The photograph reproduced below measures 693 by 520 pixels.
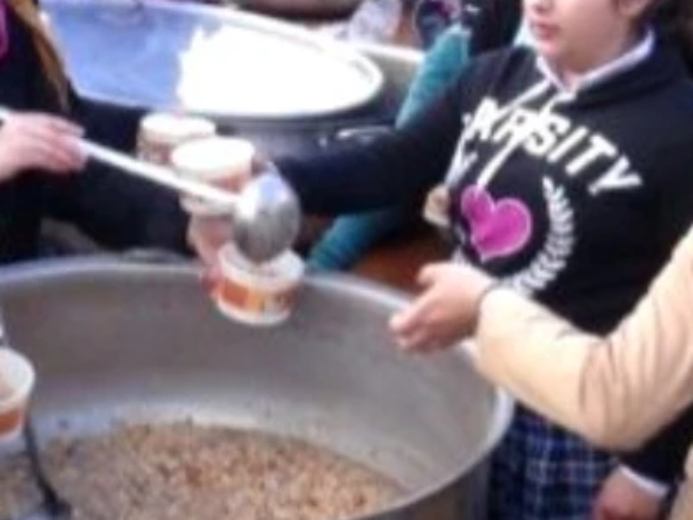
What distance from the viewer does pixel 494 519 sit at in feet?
7.16

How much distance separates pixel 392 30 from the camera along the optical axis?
3.50 meters

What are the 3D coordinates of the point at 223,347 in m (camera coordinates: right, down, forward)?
(-0.15, 0.11, 2.01)

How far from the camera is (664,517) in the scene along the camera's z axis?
2.06m

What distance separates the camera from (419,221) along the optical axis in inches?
103

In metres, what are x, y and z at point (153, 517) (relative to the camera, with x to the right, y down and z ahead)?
(-0.22, 0.29, 1.80)

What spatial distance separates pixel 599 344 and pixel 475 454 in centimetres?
16

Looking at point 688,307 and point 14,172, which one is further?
point 14,172

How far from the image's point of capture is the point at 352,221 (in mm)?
2563

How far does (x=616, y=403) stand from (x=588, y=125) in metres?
0.61

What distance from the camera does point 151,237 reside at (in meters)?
2.10

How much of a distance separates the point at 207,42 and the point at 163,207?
2.83 feet

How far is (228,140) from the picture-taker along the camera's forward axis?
6.24 ft

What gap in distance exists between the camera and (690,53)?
2251 millimetres

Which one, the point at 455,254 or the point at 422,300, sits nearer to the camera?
the point at 422,300

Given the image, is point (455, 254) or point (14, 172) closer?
point (14, 172)

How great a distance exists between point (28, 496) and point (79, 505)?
60mm

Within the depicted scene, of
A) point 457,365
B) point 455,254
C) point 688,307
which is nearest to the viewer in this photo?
point 688,307

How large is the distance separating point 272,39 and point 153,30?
0.23 metres

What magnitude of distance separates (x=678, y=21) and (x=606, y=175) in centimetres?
29

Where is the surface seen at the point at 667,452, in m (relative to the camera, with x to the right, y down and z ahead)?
(0.39, 0.24, 2.04)

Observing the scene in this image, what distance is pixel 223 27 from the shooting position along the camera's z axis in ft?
9.61

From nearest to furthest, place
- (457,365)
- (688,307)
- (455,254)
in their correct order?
1. (688,307)
2. (457,365)
3. (455,254)
